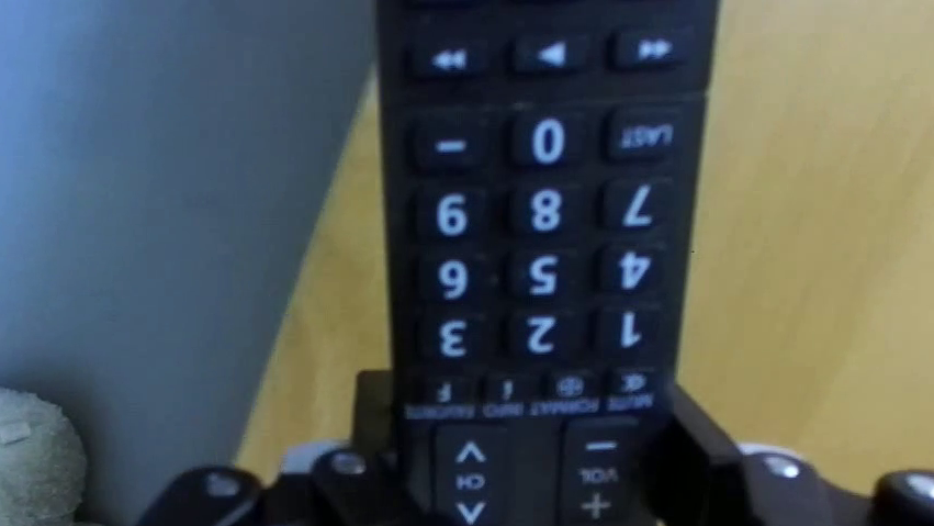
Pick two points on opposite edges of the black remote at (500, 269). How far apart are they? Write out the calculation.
Real span ≈ 4.6 cm
Endpoints: (389, 269), (686, 269)
Span in the image = 686 − 389 = 297 px
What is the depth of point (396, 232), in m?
0.124
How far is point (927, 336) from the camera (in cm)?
22.6
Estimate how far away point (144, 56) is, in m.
0.397
